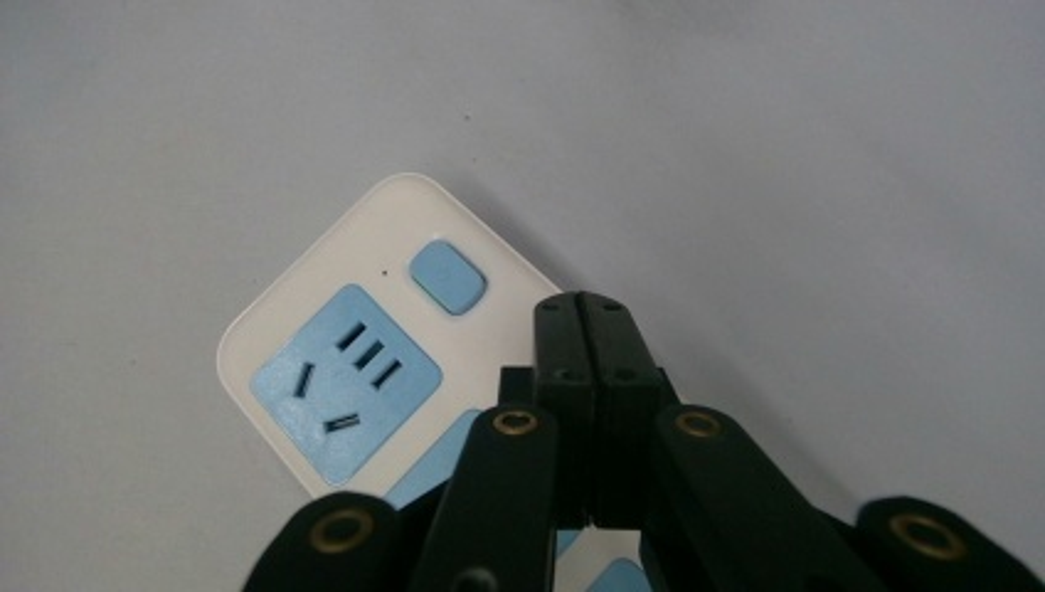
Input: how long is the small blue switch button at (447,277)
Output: 1.8 cm
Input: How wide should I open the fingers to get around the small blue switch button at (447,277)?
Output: 1.2 cm
